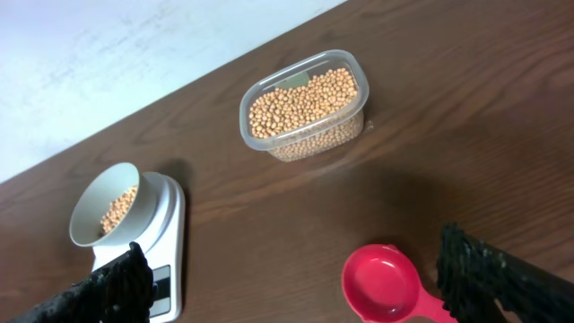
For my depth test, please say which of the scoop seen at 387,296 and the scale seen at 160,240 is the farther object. That would be the scale.
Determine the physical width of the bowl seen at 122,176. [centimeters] The bowl seen at 122,176: about 11.4 centimeters.
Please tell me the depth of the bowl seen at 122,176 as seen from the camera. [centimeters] Around 43.1 centimeters.
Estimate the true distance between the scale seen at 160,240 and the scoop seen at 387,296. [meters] Somewhere around 0.294 meters.
